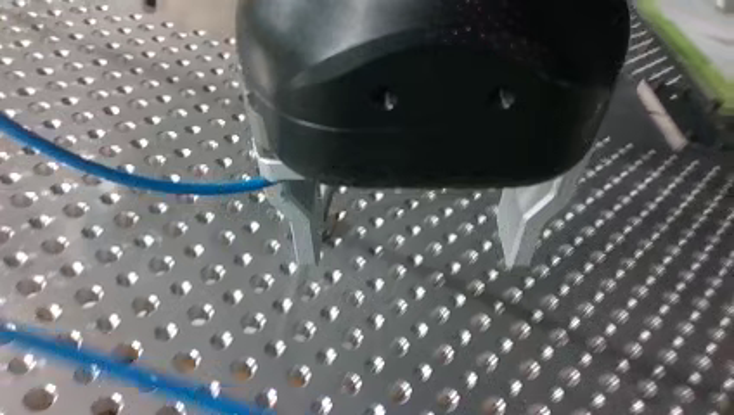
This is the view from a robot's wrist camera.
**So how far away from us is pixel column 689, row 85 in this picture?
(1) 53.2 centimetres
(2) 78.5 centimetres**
(1) 53.2 centimetres

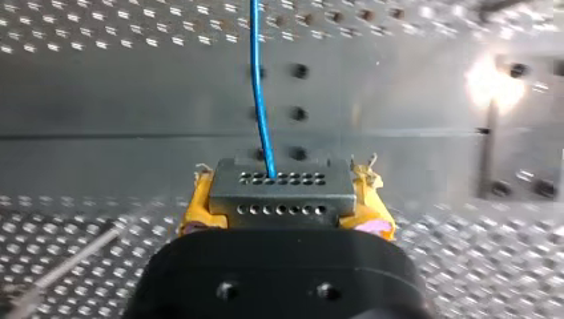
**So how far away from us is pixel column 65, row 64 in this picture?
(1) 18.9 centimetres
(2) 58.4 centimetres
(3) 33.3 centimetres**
(3) 33.3 centimetres

